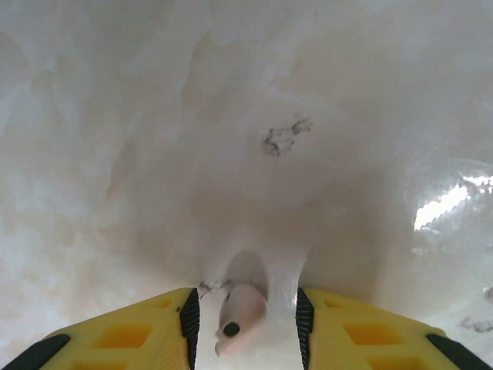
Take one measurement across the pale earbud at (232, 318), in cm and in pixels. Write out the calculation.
True size ≈ 1.1 cm
Edge pixels: (221, 310), (252, 333)
Size in the image = √((252 − 221)² + (333 − 310)²) = 39 px
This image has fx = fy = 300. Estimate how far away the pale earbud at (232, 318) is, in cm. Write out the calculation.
Depth = focal length × true size / size in the image = 300 × 1.1 / 39 = 8.5 cm
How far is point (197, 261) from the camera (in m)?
0.097
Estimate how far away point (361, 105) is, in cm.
7.1
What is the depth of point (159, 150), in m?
0.087
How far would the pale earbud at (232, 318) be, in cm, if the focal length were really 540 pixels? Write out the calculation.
Depth = focal length × true size / size in the image = 540 × 1.1 / 39 = 15.2 cm
